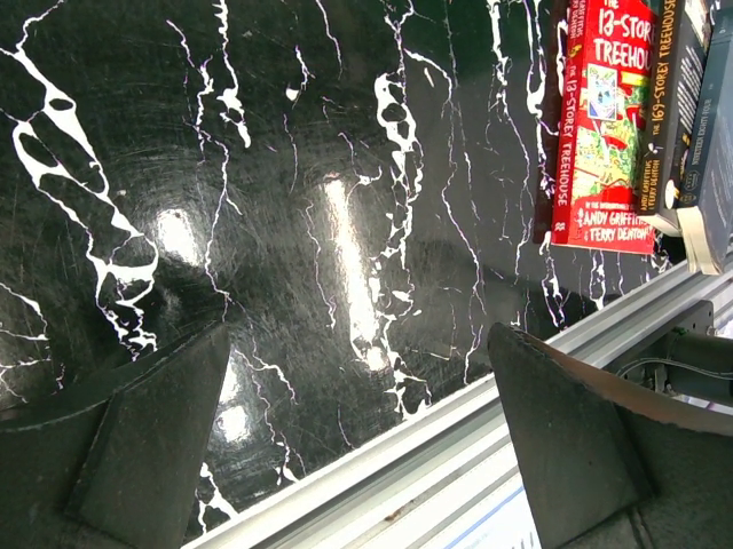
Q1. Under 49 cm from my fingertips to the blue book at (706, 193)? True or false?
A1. True.

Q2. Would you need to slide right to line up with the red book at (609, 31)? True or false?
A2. True.

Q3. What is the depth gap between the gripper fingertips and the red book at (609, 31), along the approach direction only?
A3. 275 mm or so.

